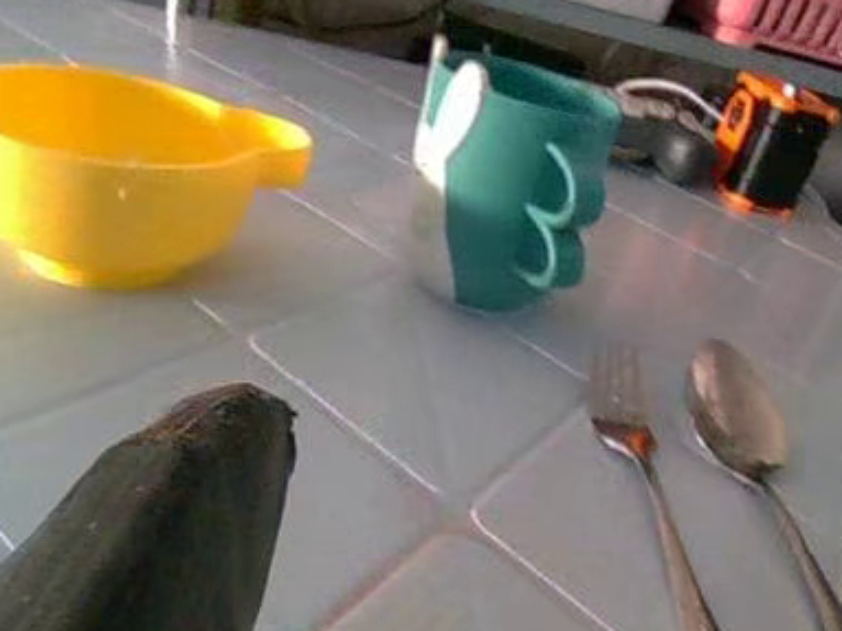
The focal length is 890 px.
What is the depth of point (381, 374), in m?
0.319
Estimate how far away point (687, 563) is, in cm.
26.7
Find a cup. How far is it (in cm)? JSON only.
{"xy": [515, 137], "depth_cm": 33.2}
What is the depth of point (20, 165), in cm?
27.1
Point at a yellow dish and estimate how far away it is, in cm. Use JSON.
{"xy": [108, 174], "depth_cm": 27.3}
